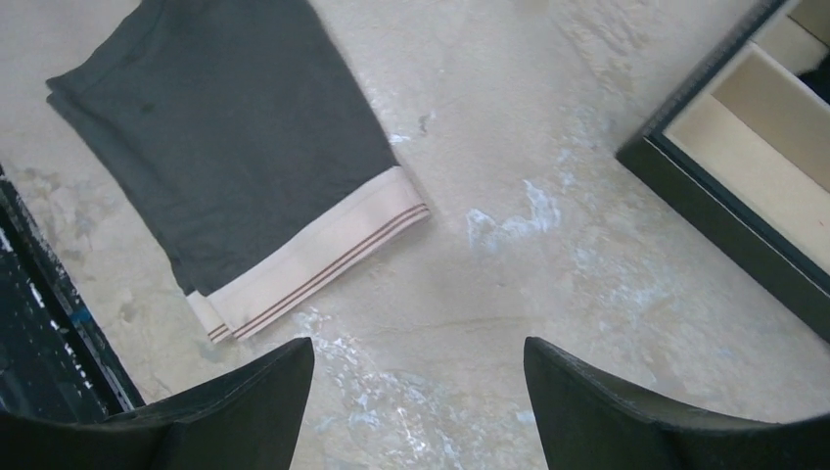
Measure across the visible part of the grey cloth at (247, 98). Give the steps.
Physical size: about 17.1 cm
Edges: (122, 188), (329, 40)
Size in pixels = sqrt((329 - 122)^2 + (188 - 40)^2) = 254 px
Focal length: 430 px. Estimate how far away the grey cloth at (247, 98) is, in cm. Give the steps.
Distance = focal length * physical size / size in pixels = 430 * 17.1 / 254 = 28.9 cm
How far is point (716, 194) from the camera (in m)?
0.204
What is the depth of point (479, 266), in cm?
26.0
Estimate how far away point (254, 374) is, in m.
0.100
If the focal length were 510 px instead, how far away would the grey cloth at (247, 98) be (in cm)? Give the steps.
Distance = focal length * physical size / size in pixels = 510 * 17.1 / 254 = 34.3 cm
